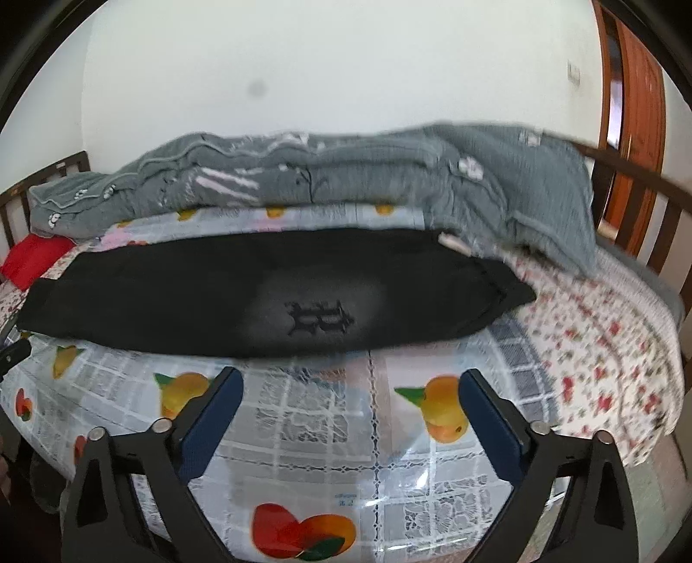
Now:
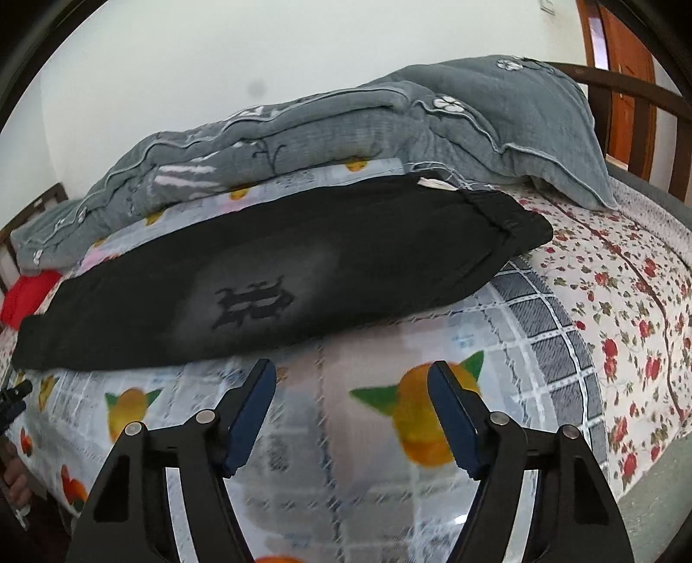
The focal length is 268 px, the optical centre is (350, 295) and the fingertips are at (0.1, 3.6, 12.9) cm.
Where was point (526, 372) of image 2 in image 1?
[507, 389]
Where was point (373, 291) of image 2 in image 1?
[411, 323]
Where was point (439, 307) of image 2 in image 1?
[452, 339]
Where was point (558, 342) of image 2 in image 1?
[529, 373]
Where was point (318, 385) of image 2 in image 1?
[371, 383]
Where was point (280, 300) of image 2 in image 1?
[343, 320]
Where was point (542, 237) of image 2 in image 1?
[528, 300]
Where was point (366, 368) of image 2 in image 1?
[404, 374]
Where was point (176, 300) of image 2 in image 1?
[243, 304]
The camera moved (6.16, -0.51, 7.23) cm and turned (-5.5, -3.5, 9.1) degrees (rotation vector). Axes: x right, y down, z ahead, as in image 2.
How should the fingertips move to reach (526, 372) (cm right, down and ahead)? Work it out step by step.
Same point in image 1: (507, 389)
Lens distortion: too large to triangulate
Depth by eye ≈ 14.1 cm
Right of the camera ≈ 11.4 cm
Down from the camera ≈ 5.0 cm
Offset = (right, down, depth) − fingertips = (11.4, 5.0, 14.1) − (0.1, 3.6, 12.9) = (11.3, 1.4, 1.2) cm
Would closing now pinch that exact spot? no
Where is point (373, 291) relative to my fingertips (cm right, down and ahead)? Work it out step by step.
Same point in image 1: (411, 323)
Lens distortion: small
Corrected for the turn = (411, 323) rotated by (5.5, 3.5, -9.1) degrees = (430, 286)
Parallax in x = 430 − 373 = 57 px
Pixels from centre = 430 − 350 = 80 px
Depth = (focal length × move right − pixels from centre × move ahead) / parallax = (268 × 6.16 − 80 × 7.23) / 57 = (1650.88 − 578.4) / 57 = 1072.48 / 57 = 18.8 cm
Right of the camera = (x − centre x) × depth / focal length = (373 − 350) × 18.8 / 268 = 1.6 cm
Down from the camera = (y − centre y) × depth / focal length = (291 − 295) × 18.8 / 268 = -0.3 cm
Offset = (right, down, depth) − fingertips = (1.6, -0.3, 18.8) − (0.1, 3.6, 12.9) = (1.5, -3.9, 5.9) cm
Would closing now pinch that exact spot? no
